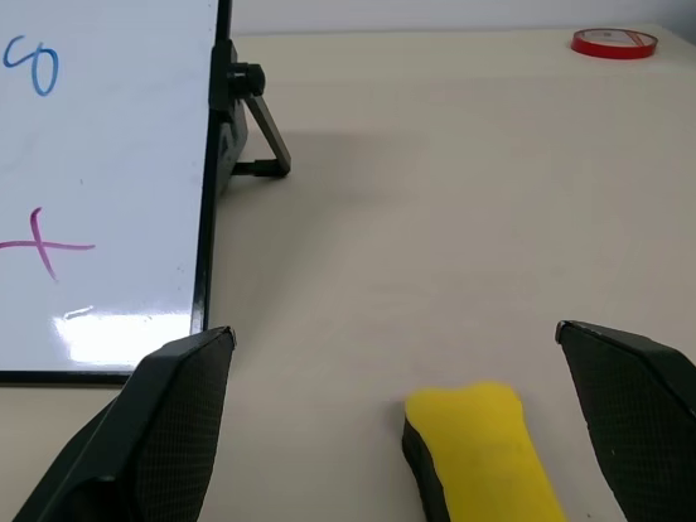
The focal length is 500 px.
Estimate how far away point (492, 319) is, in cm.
22.6
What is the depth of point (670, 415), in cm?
6.8
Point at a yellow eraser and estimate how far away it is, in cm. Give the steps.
Location: (493, 488)
Endpoints: (425, 513), (549, 481)
Apparent size = √((549 - 425)² + (513 - 481)²) = 128 px
Physical size ≈ 3.9 cm
Distance from the camera = focal length × physical size / apparent size = 500 × 3.9 / 128 = 15.2 cm
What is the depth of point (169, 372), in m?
0.073
